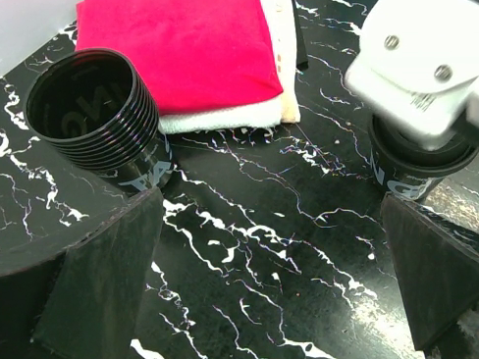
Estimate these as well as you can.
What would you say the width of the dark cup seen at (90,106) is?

I'd say 8.4 cm.

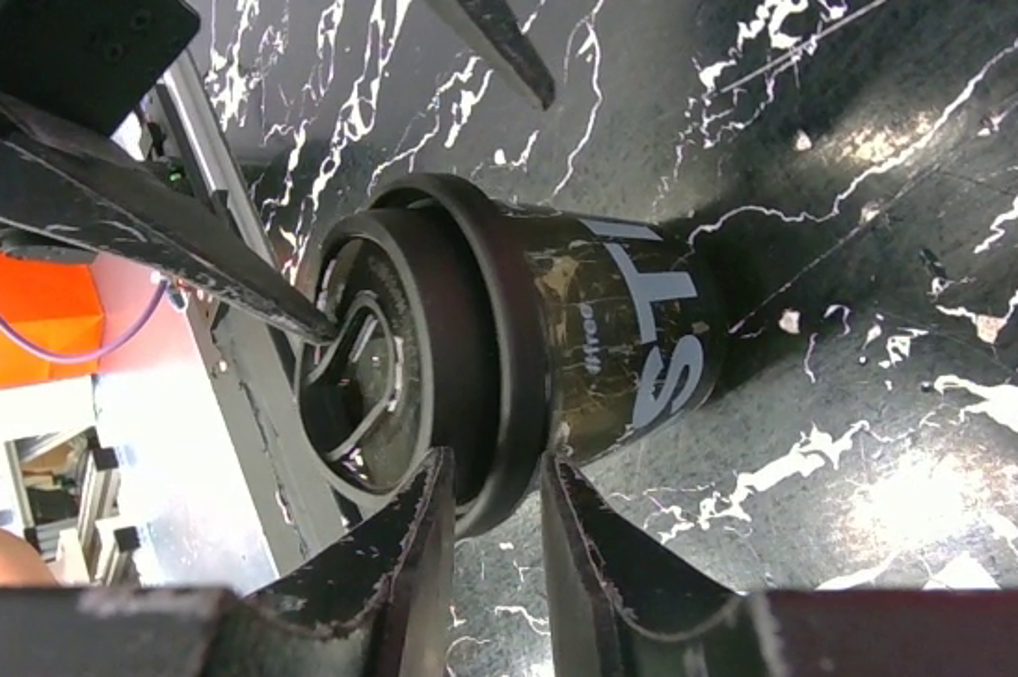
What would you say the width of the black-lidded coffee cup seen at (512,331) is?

I'd say 9.5 cm.

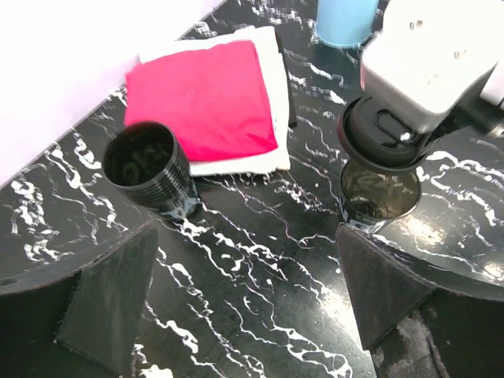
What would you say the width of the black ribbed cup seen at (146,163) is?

I'd say 8.0 cm.

